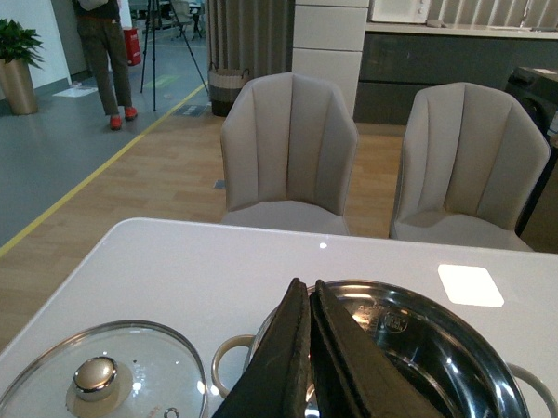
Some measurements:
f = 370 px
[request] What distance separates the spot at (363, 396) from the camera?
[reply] 6.1 centimeters.
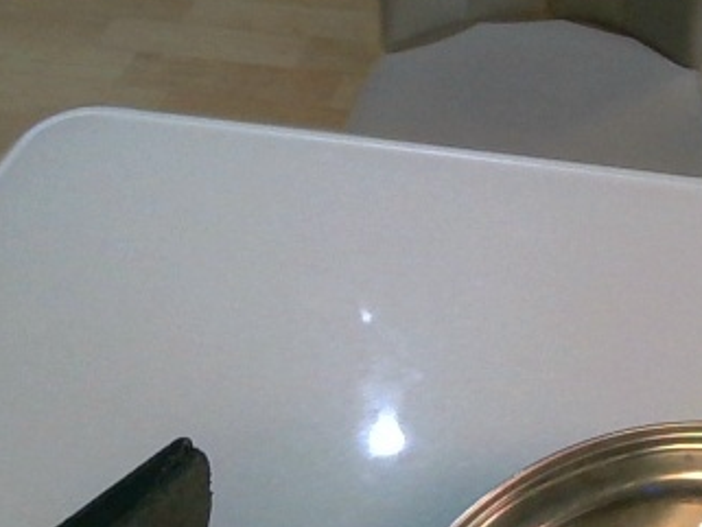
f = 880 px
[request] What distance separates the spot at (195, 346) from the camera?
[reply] 53.7 centimeters.
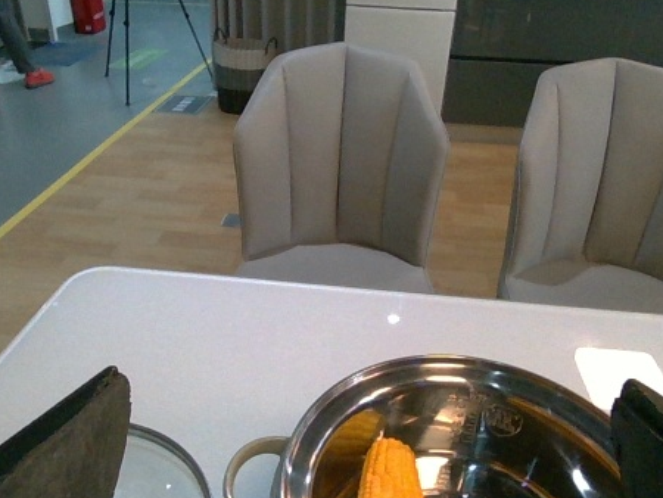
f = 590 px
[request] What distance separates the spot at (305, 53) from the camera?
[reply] 134.8 centimeters.
